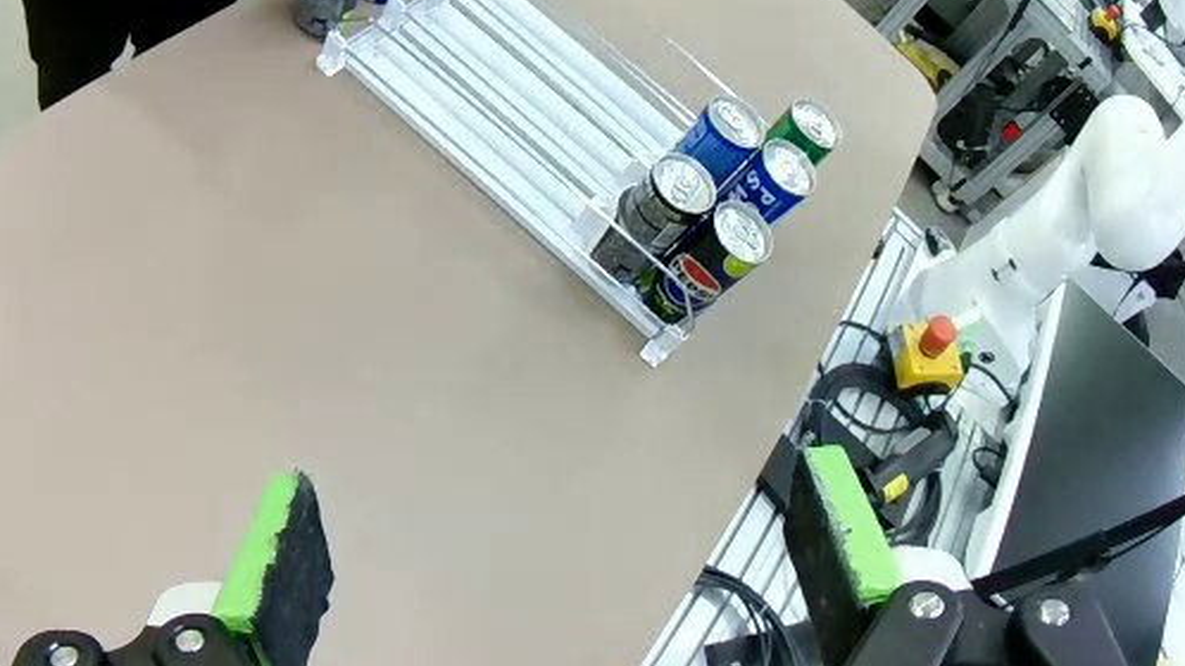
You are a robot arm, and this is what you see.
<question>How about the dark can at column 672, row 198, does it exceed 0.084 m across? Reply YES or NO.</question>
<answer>NO</answer>
